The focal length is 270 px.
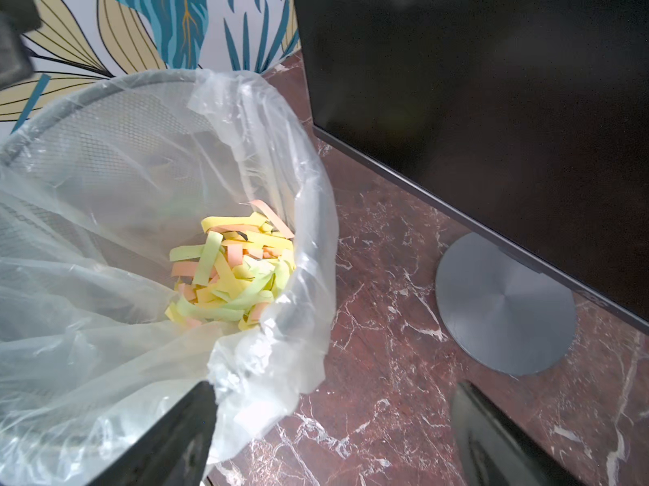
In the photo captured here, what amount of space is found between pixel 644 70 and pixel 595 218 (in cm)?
9.5

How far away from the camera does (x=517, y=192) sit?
0.195m

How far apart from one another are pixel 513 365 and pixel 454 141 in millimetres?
323

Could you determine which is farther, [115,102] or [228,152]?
[228,152]

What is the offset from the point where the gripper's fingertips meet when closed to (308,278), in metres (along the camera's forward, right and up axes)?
(0.053, -0.012, 0.031)

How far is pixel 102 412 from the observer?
0.142 m

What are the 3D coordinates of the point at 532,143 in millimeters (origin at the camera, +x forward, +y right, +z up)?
(160, 126, 56)

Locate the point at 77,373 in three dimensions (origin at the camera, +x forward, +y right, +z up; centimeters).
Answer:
(17.5, -15.3, -7.6)

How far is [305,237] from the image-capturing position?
160 mm

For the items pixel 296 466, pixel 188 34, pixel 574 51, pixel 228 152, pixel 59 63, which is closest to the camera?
pixel 574 51

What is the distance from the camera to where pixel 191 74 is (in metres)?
0.211

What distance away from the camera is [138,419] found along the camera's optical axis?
5.32 inches

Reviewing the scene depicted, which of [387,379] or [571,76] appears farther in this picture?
[387,379]

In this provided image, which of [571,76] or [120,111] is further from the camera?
[120,111]

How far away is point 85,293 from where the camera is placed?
22.9 cm

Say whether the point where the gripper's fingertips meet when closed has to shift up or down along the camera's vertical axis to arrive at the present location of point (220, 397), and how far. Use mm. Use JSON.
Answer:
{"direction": "down", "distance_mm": 24}

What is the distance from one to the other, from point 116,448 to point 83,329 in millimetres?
105

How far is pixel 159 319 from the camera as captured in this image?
0.282m

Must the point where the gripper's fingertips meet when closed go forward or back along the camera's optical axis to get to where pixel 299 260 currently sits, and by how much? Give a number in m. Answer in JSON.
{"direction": "forward", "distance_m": 0.058}

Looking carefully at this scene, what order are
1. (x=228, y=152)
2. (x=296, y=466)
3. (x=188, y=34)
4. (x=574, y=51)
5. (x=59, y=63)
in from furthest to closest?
(x=188, y=34) > (x=59, y=63) > (x=296, y=466) > (x=228, y=152) > (x=574, y=51)

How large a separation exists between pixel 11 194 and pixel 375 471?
0.439 metres

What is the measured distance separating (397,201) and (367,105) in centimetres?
26.0

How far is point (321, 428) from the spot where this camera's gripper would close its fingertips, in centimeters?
32.2

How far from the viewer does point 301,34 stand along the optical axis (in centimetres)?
20.9

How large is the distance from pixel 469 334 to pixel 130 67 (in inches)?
26.25

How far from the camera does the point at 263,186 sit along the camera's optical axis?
0.987 ft

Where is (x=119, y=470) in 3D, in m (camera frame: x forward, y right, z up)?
(0.062, -0.045, -0.047)
